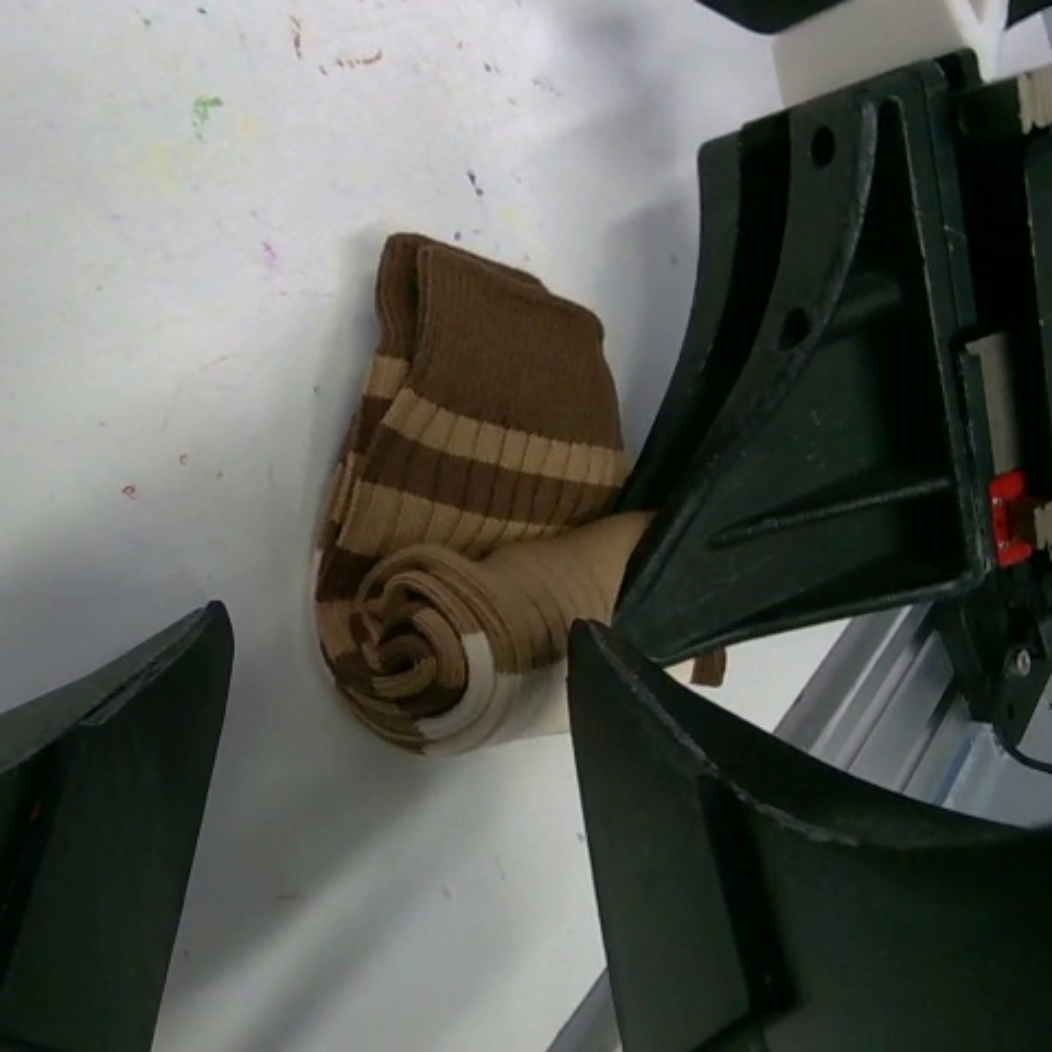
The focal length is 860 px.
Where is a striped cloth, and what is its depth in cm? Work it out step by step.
Pixel: (470, 542)
Endpoints: (335, 475), (637, 542)
Size in pixels = sqrt((637 - 335)^2 + (542 - 475)^2) = 309 px
Physical size: about 6.6 cm
Depth = focal length * physical size / size in pixels = 860 * 6.6 / 309 = 18.4 cm
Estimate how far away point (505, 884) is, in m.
0.20
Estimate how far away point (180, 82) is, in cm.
16.8
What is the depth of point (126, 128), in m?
0.16
